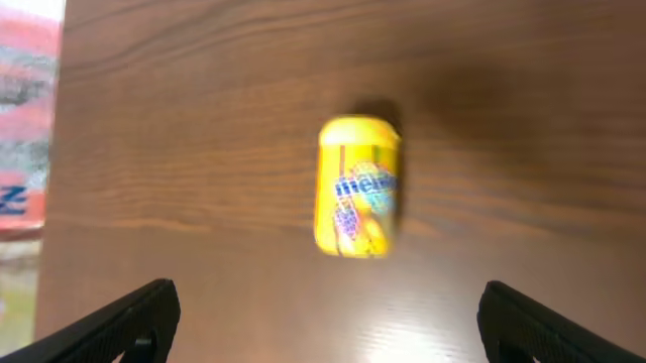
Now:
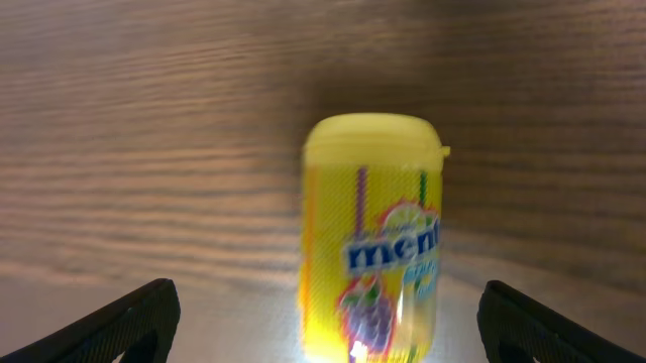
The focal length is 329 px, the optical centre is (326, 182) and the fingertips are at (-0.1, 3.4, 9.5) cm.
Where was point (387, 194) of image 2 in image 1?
[355, 157]
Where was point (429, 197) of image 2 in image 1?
[380, 160]
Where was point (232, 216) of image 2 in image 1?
[286, 186]
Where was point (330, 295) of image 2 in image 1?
[327, 211]
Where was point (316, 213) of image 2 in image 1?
[322, 170]
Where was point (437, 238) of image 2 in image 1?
[388, 184]
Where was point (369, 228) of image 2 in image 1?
[346, 175]
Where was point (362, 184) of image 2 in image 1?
[343, 152]
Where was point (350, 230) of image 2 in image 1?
[337, 177]
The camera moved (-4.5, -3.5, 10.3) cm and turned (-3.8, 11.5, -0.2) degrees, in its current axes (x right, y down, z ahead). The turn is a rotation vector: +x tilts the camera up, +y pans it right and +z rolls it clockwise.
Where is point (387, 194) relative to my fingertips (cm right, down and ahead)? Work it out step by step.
Same point in image 1: (355, 157)
Lens distortion: small
Without the rotation = (355, 157) rotated by (3.8, -11.5, 0.2) degrees = (289, 135)
Parallax in x = 289 − 387 = -98 px
Pixels from centre = 289 − 326 = -37 px
Depth = (focal length × move right − pixels from centre × move ahead) / parallax = (329 × (-4.5) − (-37) × 10.3) / (-98) = (-1480.5 − (-381.1)) / (-98) = -1099.4 / (-98) = 11.2 cm
Right of the camera = (x − centre x) × depth / focal length = (387 − 326) × 11.2 / 329 = 2.1 cm
Down from the camera = (y − centre y) × depth / focal length = (194 − 182) × 11.2 / 329 = 0.4 cm
Offset = (right, down, depth) − fingertips = (2.1, 0.4, 11.2) − (-0.1, 3.4, 9.5) = (2.2, -3.0, 1.7) cm
Is that point where the fingertips would close? no
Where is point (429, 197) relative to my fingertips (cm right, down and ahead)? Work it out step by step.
Same point in image 1: (380, 160)
Lens distortion: small
Without the rotation = (380, 160) rotated by (3.8, -11.5, 0.2) degrees = (314, 138)
Parallax in x = 314 − 429 = -115 px
Pixels from centre = 314 − 326 = -12 px
Depth = (focal length × move right − pixels from centre × move ahead) / parallax = (329 × (-4.5) − (-12) × 10.3) / (-115) = (-1480.5 − (-123.6)) / (-115) = -1356.9 / (-115) = 11.8 cm
Right of the camera = (x − centre x) × depth / focal length = (429 − 326) × 11.8 / 329 = 3.7 cm
Down from the camera = (y − centre y) × depth / focal length = (197 − 182) × 11.8 / 329 = 0.5 cm
Offset = (right, down, depth) − fingertips = (3.7, 0.5, 11.8) − (-0.1, 3.4, 9.5) = (3.8, -2.9, 2.3) cm
Is that point where the fingertips would close? no
